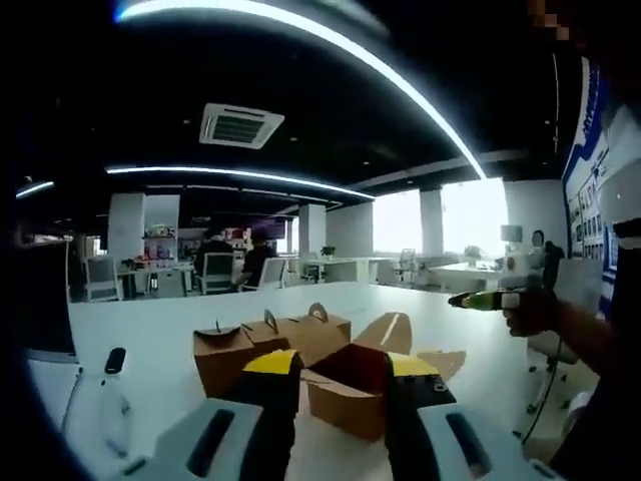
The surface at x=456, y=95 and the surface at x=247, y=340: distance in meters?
2.69 metres

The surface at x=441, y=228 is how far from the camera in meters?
4.21 metres

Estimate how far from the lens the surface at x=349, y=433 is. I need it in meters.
0.19 metres

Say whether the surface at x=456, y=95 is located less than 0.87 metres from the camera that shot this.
no

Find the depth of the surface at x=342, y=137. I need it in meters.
2.73 metres

